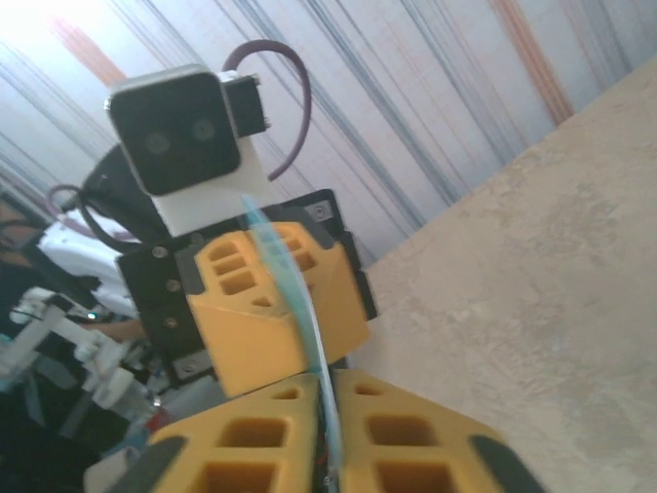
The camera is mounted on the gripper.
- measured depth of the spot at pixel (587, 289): 0.388 metres
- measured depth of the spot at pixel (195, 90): 0.152 metres
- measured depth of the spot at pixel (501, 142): 0.692 metres
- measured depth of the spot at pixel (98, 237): 0.370 metres
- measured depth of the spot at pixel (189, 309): 0.174 metres
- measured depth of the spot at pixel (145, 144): 0.153 metres
